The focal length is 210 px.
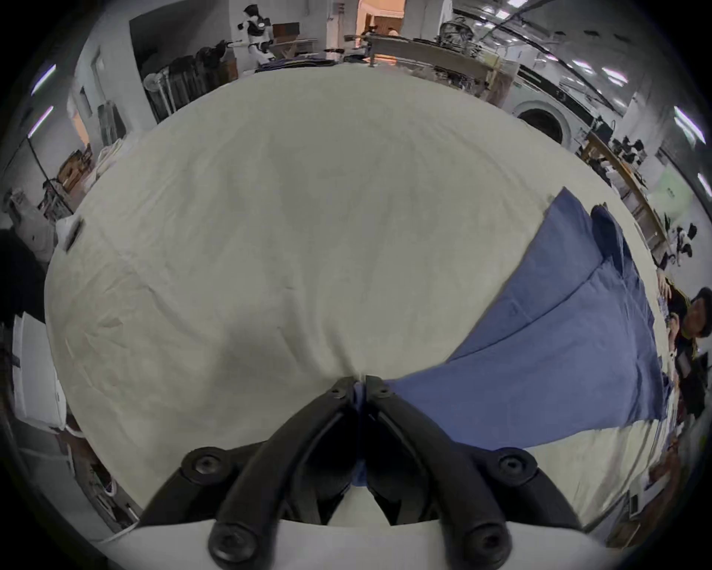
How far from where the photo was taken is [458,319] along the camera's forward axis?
5.37 inches

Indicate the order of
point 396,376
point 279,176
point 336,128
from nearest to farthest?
point 396,376 < point 279,176 < point 336,128

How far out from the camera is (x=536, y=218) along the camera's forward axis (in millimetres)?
186

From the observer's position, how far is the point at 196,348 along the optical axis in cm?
10.6

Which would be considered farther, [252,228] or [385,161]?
[385,161]

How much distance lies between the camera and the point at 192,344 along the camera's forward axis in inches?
4.17

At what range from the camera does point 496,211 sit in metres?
0.177

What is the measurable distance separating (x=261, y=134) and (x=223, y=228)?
15.7 centimetres

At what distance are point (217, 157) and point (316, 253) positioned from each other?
18.8cm

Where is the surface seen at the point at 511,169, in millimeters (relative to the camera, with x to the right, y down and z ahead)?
(229, -170, 227)

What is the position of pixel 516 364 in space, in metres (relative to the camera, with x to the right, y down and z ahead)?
(0.147, 0.073, 0.149)

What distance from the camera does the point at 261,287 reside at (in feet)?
0.412

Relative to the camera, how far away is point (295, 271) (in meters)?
0.132

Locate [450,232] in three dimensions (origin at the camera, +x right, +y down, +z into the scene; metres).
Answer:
(0.076, -0.042, 0.157)

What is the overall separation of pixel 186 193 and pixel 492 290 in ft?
0.976

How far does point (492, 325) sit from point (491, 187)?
15.9cm

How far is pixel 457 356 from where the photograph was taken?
14.2cm

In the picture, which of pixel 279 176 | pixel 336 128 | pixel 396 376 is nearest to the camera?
pixel 396 376

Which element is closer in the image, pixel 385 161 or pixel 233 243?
pixel 233 243

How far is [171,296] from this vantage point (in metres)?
0.115

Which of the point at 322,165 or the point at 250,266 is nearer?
the point at 250,266

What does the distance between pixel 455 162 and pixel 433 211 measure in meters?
0.105

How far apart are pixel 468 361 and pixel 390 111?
1.116ft
